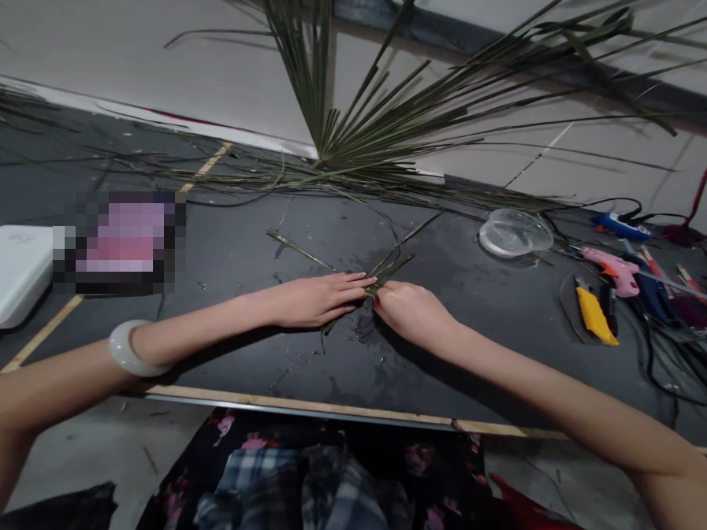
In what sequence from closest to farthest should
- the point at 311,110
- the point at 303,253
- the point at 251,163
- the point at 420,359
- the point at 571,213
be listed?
the point at 420,359 → the point at 303,253 → the point at 311,110 → the point at 251,163 → the point at 571,213

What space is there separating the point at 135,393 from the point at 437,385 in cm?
30.7

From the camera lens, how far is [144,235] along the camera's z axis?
1.029ft

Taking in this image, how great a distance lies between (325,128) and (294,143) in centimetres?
13.0

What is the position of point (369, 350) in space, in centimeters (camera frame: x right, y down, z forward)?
(1.9, 13.4, 29.7)

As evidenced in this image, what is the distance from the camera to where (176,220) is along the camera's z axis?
34.3cm

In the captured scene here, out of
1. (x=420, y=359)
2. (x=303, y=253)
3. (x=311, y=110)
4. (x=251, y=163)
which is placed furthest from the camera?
(x=251, y=163)

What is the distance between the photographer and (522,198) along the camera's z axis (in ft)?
1.828

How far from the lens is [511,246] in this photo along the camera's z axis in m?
0.454

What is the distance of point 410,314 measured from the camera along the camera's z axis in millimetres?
251

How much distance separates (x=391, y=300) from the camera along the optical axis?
256mm

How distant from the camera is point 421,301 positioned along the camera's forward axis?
255mm

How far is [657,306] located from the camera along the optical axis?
18.24 inches

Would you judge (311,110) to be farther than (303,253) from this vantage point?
Yes

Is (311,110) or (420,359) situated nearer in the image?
(420,359)

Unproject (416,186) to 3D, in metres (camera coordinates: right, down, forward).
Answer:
(0.128, -0.211, 0.512)

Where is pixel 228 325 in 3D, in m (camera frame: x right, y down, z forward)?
(-0.121, 0.077, 0.238)

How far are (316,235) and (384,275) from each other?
134mm

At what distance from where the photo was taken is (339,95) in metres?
0.451

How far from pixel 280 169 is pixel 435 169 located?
1.127ft

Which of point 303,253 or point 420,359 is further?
point 303,253

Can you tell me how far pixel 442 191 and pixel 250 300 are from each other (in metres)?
0.470

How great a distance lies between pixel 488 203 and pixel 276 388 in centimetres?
57.3
